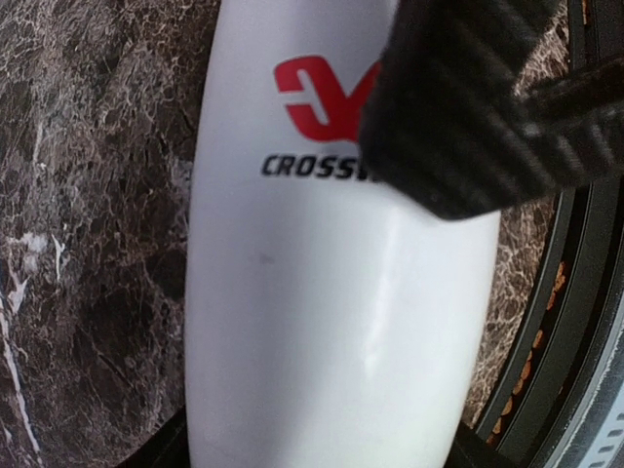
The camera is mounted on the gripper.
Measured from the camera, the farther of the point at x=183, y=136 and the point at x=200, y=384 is the point at x=183, y=136.
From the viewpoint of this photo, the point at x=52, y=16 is one hundred one millimetres away.
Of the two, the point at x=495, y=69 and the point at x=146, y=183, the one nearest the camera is the point at x=495, y=69.
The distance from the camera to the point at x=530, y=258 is one hundred four millimetres.
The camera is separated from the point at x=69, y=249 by one hundred seven millimetres.
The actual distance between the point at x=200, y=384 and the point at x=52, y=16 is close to one hundred sixty-nine millimetres.
